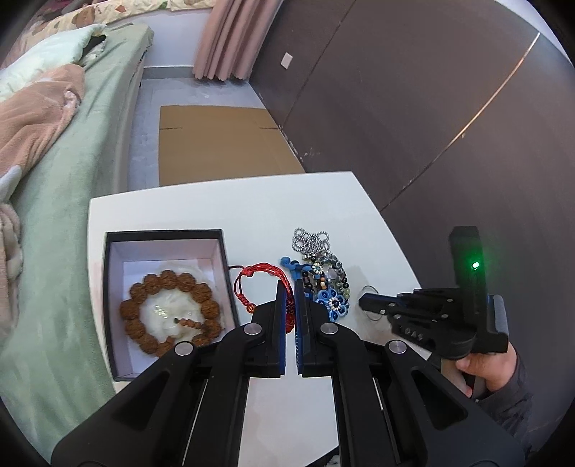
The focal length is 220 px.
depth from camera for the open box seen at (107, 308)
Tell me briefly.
About 4.6 inches from the camera.

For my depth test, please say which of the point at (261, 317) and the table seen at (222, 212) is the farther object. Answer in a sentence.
The more distant is the table seen at (222, 212).

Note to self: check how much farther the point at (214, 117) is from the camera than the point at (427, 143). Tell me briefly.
Roughly 19.9 inches farther from the camera.

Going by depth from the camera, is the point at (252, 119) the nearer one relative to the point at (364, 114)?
No

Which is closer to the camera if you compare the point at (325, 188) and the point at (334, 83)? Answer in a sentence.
The nearer one is the point at (325, 188).

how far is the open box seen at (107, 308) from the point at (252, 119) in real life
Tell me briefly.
Looks like 50.9 inches.

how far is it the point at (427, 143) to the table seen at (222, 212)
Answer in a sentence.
It's about 26.1 inches.

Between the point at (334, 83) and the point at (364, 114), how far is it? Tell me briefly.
About 9.4 inches.

